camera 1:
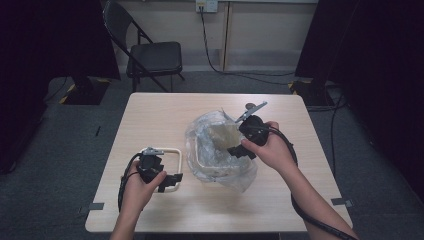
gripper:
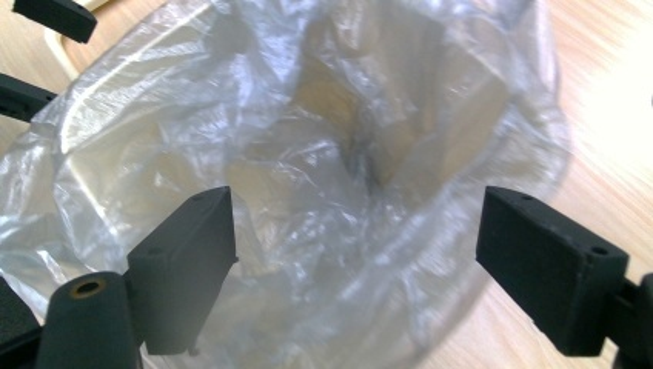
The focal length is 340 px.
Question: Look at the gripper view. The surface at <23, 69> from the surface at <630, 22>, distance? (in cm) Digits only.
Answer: 57.4

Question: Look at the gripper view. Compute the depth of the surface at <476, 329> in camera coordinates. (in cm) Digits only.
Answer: 24.5

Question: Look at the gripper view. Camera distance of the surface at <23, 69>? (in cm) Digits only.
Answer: 30.5

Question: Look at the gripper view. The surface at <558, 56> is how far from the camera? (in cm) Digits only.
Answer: 31.3

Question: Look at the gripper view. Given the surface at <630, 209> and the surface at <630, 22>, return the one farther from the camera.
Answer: surface at <630, 22>

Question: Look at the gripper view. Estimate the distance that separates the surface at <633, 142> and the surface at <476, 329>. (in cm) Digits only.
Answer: 21.7

